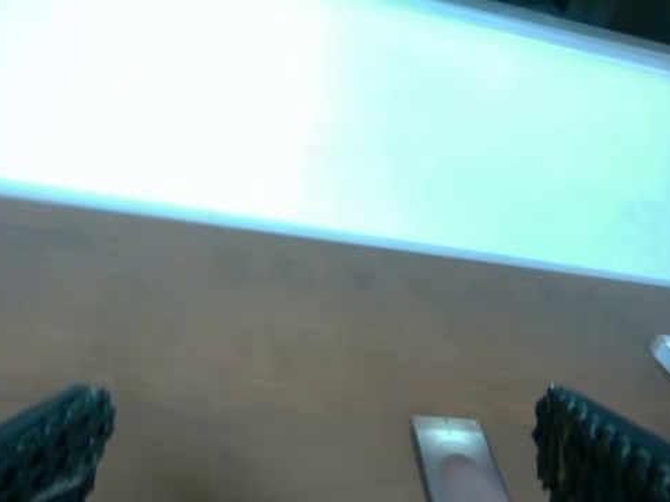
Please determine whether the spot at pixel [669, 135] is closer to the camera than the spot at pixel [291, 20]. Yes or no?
No
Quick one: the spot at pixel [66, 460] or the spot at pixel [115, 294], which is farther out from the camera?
spot at pixel [115, 294]
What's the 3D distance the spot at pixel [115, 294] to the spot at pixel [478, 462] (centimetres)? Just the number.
44.1
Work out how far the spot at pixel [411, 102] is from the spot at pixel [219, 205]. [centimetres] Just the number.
33.0
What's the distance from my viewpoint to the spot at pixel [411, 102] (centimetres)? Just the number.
66.1
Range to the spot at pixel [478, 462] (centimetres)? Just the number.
44.6
